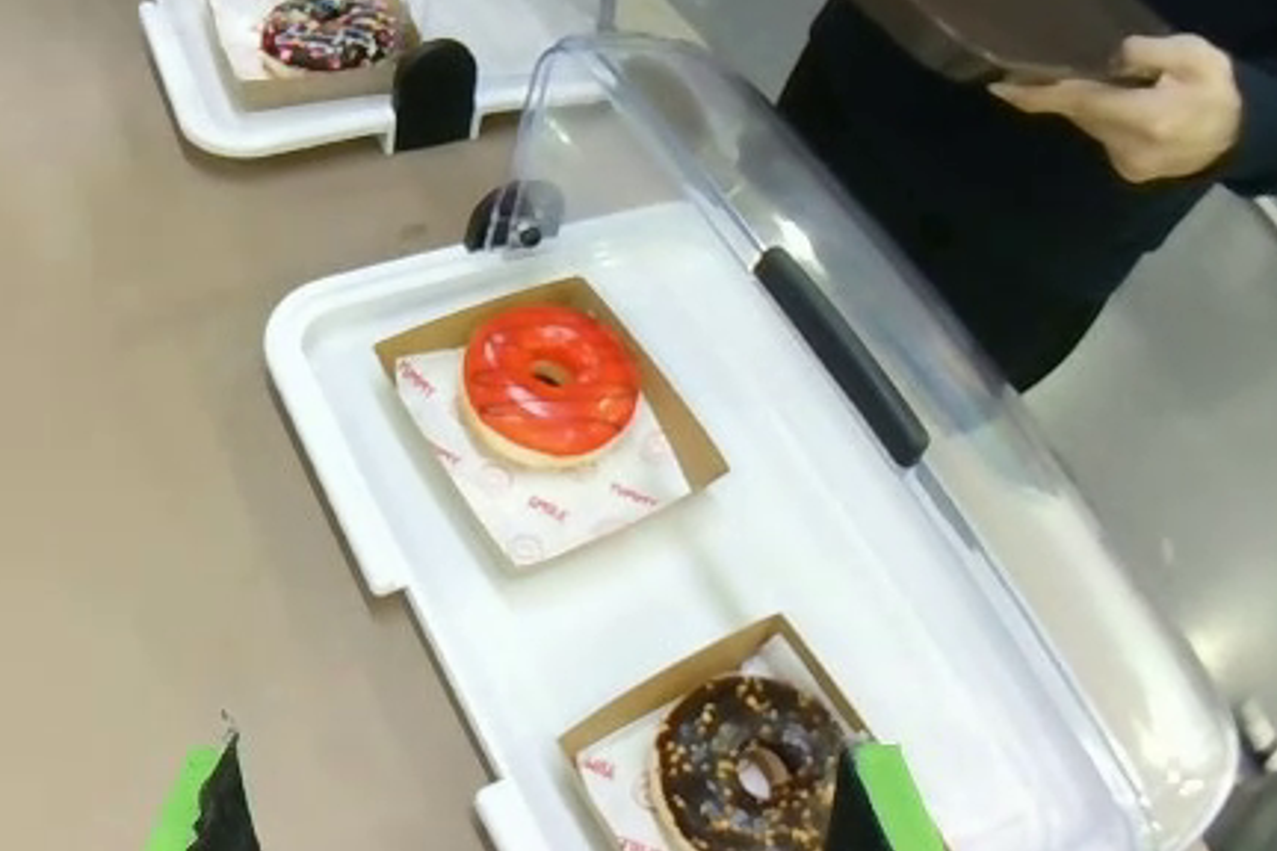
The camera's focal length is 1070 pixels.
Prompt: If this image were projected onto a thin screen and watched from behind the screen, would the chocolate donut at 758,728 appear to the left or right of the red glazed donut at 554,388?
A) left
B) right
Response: A)

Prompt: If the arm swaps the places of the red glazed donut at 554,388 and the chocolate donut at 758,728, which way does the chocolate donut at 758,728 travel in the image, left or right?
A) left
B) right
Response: A)

